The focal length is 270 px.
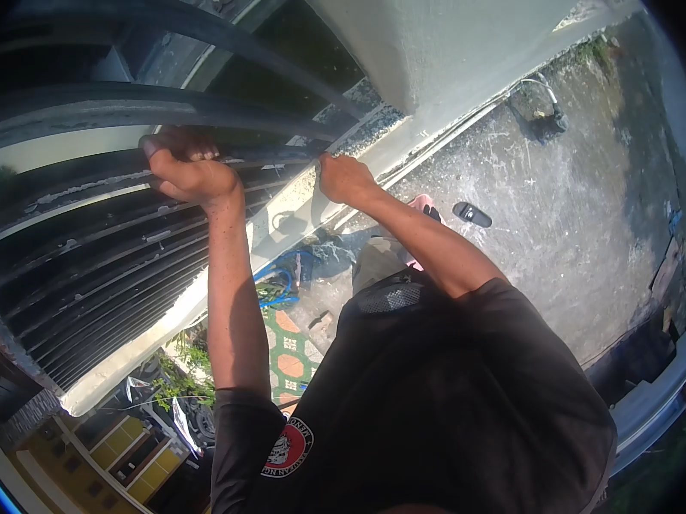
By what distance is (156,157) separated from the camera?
0.158 metres

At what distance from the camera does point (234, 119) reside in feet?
0.660

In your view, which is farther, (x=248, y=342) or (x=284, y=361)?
(x=284, y=361)

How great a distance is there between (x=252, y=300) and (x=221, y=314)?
4.1cm

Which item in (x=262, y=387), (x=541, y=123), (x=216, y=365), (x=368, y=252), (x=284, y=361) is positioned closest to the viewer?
(x=216, y=365)

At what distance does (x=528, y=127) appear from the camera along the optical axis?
122.8 centimetres

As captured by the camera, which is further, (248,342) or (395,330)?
(395,330)

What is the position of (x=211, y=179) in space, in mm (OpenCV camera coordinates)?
(-116, -70, 205)

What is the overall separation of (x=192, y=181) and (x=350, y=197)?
0.237 meters

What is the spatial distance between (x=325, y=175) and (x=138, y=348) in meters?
0.912

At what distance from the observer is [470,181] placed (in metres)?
1.496

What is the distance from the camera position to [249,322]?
11.51 inches

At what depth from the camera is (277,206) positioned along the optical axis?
576 mm

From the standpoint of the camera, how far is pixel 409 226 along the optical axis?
13.57 inches

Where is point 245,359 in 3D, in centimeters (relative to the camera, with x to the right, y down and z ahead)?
(-11.7, 12.6, 29.0)

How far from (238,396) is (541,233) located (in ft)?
6.471

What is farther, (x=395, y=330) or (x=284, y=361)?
(x=284, y=361)

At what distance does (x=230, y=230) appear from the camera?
25.5 cm

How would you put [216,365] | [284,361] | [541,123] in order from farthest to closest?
[284,361]
[541,123]
[216,365]

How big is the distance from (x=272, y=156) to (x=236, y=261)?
177 millimetres

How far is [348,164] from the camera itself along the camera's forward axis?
0.413 metres

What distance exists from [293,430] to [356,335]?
166mm

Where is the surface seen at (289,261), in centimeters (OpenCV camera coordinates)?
(-41.9, 3.7, 203.7)
